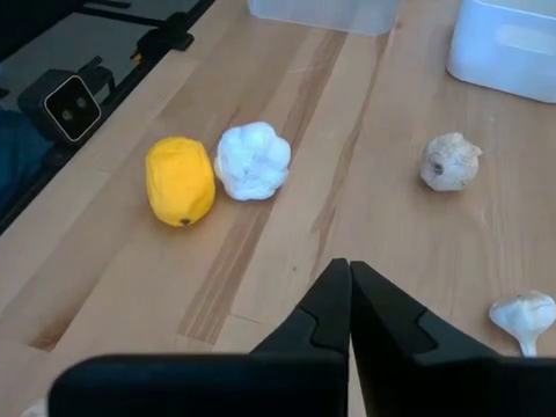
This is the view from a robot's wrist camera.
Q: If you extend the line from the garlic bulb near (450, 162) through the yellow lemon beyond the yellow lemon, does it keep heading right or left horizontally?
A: Left
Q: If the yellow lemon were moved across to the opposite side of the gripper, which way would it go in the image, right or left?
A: Right
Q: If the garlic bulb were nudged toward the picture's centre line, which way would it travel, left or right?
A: Left
